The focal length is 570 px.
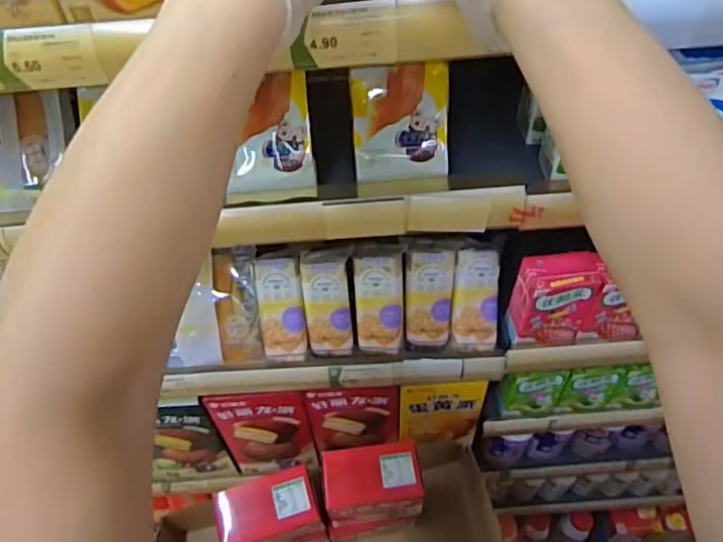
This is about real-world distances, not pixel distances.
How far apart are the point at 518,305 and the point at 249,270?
0.279 m

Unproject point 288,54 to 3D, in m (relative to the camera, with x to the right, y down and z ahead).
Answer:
(-0.048, -0.143, 0.378)

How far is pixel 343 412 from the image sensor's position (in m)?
0.717

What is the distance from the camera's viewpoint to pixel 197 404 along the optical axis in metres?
0.684

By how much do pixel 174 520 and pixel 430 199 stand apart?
0.543 m

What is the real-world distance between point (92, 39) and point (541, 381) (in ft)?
1.864

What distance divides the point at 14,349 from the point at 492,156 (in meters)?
0.421

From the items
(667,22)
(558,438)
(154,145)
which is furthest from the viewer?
(558,438)

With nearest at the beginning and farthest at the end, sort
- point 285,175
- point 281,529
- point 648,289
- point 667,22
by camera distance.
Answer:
point 648,289, point 667,22, point 285,175, point 281,529

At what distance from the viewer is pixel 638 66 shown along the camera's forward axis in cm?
24.4

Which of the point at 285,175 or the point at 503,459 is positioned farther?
the point at 503,459

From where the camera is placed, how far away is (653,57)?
245 millimetres

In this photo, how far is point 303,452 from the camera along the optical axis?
0.804 meters

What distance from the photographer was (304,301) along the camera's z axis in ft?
1.962

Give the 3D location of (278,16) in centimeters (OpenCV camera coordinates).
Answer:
(-3.9, -11.9, 26.7)

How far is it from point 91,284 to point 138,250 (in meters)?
0.022

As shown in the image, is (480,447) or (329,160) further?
(480,447)

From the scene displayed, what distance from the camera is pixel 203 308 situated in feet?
1.939

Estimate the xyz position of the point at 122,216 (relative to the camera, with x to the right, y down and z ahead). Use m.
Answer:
(-0.093, -0.021, 0.223)

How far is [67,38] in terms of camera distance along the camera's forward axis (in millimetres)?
362

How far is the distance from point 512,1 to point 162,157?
174 mm

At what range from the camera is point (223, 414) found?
2.291 ft

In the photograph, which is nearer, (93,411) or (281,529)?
(93,411)
